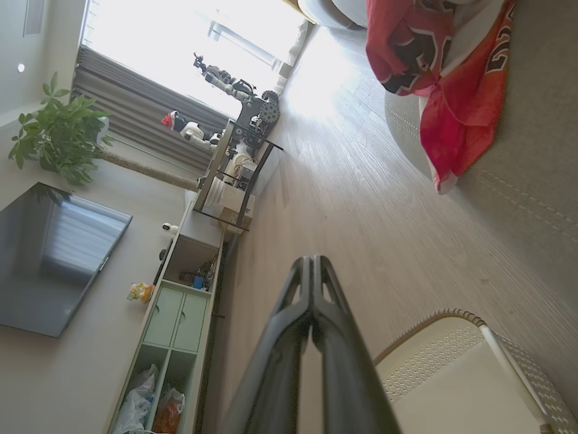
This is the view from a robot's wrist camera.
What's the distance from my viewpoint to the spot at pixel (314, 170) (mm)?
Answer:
Around 1617mm.
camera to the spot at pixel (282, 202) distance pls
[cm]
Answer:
Around 198cm.
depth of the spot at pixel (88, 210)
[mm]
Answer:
Around 2716mm.
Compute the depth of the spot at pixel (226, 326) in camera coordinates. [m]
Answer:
Around 2.12m.
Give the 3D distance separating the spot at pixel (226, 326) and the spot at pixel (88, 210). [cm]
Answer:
Around 165cm.
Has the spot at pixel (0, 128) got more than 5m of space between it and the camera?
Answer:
Nope.
